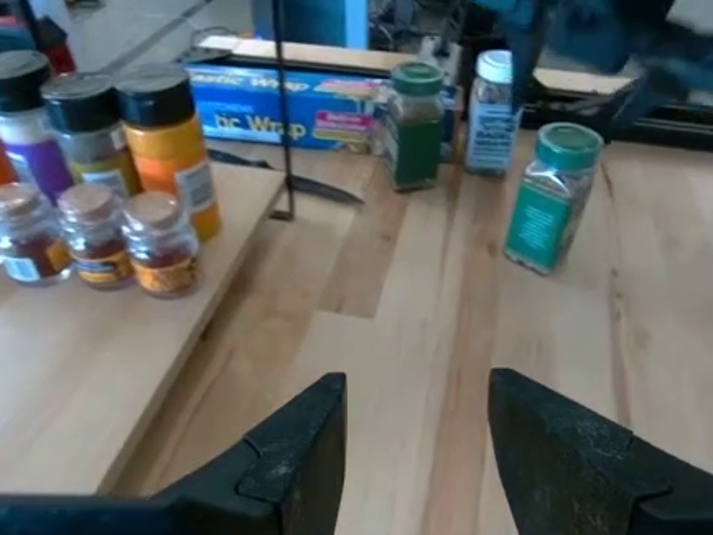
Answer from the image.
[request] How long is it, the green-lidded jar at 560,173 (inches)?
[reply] 4.3 inches
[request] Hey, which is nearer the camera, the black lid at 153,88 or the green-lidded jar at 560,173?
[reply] the black lid
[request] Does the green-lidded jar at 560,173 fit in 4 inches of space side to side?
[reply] yes
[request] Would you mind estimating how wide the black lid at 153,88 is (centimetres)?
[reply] 4.1 centimetres
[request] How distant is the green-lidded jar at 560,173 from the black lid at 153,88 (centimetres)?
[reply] 26.8 centimetres
